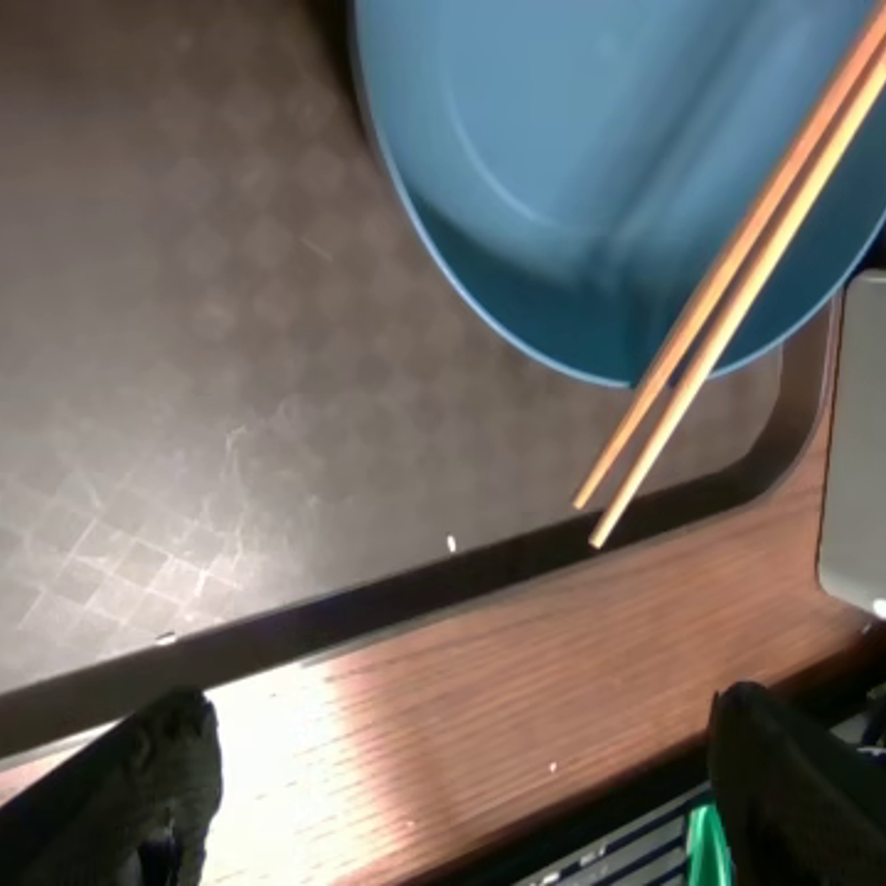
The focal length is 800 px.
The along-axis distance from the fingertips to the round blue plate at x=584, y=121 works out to 20.5 centimetres.
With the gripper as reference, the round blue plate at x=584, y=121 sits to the right.
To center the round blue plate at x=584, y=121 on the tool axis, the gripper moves 4.1 centimetres right and 5.2 centimetres up.
